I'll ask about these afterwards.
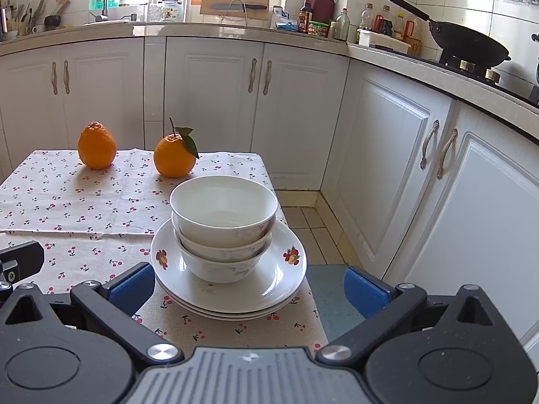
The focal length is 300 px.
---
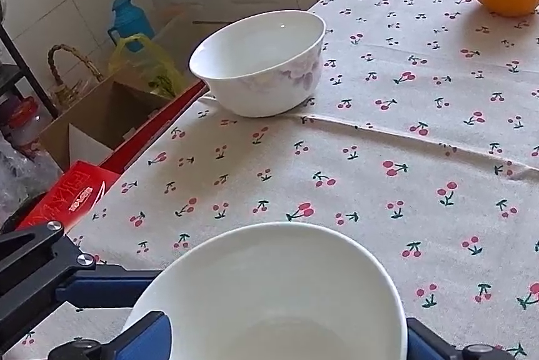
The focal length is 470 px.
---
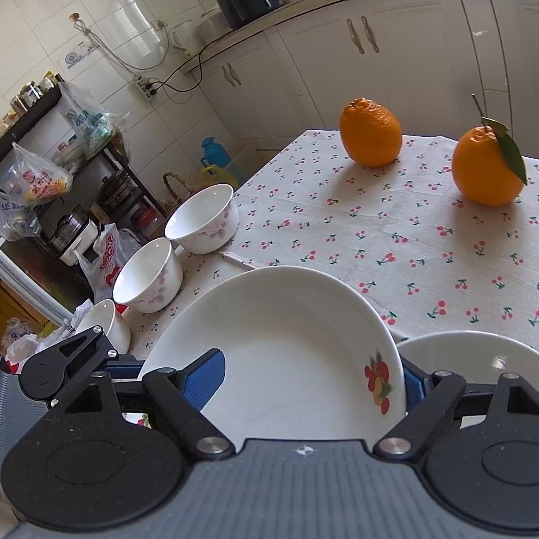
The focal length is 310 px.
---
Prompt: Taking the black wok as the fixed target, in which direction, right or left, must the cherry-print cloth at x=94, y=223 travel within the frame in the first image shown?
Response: right

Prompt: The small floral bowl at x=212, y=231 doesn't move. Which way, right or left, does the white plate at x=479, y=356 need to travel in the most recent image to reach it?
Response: left

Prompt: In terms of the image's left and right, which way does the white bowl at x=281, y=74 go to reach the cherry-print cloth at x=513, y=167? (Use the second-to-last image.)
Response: right

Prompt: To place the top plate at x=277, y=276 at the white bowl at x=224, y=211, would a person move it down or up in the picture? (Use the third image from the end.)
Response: up

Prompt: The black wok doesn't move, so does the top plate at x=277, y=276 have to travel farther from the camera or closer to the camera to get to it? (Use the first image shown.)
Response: farther

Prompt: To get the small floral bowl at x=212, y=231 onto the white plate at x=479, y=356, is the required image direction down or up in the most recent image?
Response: down

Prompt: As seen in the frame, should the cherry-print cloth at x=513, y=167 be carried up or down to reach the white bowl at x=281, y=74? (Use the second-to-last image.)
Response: up

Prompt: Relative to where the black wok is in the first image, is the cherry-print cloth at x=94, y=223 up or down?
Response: down

